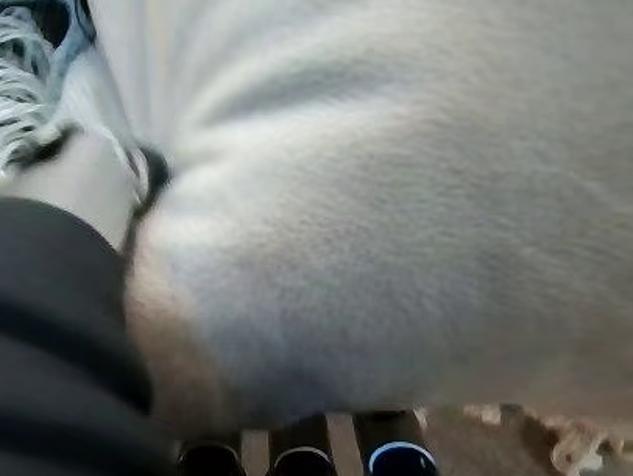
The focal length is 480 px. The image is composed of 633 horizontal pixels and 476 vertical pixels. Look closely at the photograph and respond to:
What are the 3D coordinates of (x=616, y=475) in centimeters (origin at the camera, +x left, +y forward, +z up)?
(-18.2, 33.6, -14.8)

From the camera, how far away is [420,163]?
0.085 meters

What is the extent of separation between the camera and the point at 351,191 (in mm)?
85

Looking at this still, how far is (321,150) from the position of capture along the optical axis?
0.277 feet

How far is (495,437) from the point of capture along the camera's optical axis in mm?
362

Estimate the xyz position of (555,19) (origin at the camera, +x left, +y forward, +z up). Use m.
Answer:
(-0.034, 0.080, 0.032)

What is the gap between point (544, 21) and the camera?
80 millimetres

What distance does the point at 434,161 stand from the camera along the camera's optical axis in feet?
0.278

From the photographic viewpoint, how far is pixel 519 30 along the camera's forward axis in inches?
3.17

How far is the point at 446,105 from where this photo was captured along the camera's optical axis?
0.082 meters

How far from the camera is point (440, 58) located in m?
0.081

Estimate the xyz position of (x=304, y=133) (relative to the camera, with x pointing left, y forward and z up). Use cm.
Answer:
(0.2, 8.5, 1.8)
